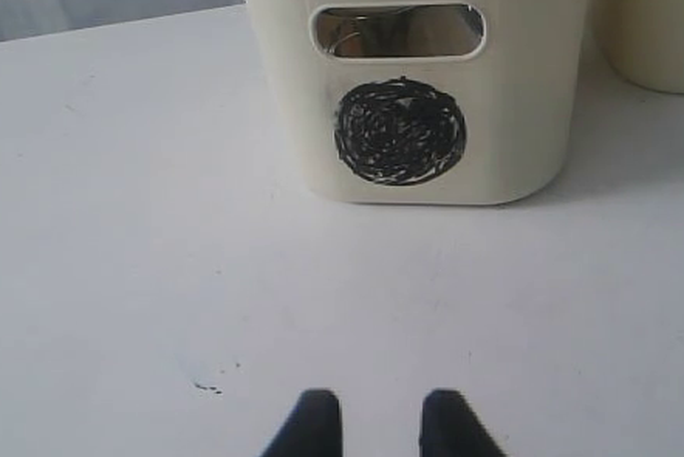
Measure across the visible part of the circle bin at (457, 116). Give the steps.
Actual span ~ 15.9 cm
Edges: (262, 54), (579, 54)
Apparent span = 579 - 262 = 317 px
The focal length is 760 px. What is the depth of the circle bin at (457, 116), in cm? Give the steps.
Distance from the camera = focal length * actual span / apparent span = 760 * 15.9 / 317 = 38.1 cm
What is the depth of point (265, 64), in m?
0.396
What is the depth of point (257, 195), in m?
0.473
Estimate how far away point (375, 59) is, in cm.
36.8
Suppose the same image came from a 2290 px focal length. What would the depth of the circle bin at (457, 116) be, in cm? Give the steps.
Distance from the camera = focal length * actual span / apparent span = 2290 * 15.9 / 317 = 114.9 cm
